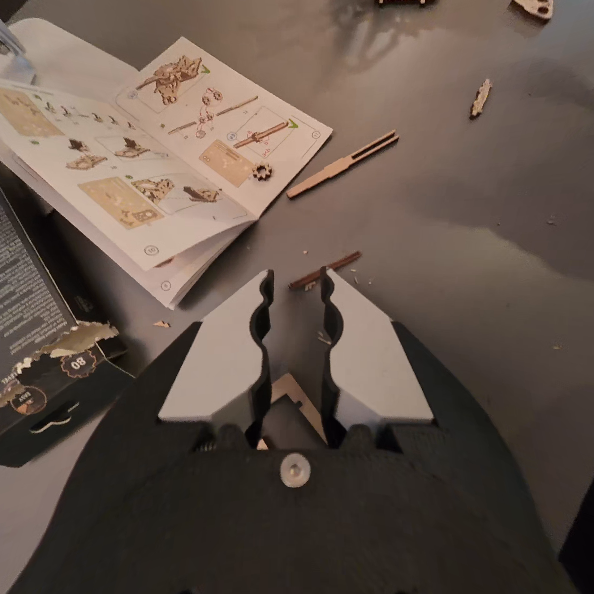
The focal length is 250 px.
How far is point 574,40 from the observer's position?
0.616ft

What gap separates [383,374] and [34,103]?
0.845 feet

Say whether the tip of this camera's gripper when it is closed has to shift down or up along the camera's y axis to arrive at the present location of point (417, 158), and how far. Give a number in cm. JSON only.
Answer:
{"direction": "up", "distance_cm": 8.5}

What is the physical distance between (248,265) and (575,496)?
0.231 metres

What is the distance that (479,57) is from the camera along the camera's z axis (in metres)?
0.192

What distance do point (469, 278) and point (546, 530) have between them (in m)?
0.142

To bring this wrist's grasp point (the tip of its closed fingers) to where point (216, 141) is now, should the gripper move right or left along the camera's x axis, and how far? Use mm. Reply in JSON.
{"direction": "left", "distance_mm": 63}

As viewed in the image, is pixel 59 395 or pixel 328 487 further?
pixel 59 395

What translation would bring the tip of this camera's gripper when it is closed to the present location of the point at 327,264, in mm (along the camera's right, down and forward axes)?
(21, -7, 20)

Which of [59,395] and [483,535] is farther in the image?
[59,395]

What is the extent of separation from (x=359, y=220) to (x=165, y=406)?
15.9 cm

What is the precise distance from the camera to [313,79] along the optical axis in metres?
0.200

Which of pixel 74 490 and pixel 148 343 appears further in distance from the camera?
pixel 148 343

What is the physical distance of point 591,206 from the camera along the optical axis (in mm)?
164

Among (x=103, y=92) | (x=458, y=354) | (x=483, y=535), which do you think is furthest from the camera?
(x=103, y=92)

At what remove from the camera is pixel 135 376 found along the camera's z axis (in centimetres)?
16.7

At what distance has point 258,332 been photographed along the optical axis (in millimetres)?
102

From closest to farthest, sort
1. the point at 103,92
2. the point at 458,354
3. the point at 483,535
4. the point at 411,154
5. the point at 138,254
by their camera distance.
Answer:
the point at 483,535, the point at 138,254, the point at 458,354, the point at 411,154, the point at 103,92

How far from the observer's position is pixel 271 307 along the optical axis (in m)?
0.169

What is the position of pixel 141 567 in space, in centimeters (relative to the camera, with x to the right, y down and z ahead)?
(-2.4, 4.2, 3.8)

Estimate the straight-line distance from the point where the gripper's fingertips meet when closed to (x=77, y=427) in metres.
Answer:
0.177

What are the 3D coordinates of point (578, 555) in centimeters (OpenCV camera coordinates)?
(15.1, 13.8, 13.3)

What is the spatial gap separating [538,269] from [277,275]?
0.556 ft

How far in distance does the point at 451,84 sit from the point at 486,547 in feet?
0.871

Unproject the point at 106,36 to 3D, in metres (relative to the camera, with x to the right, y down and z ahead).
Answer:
(-0.172, -0.235, 0.225)

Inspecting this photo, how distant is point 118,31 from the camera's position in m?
0.225

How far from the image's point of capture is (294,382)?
0.155 m
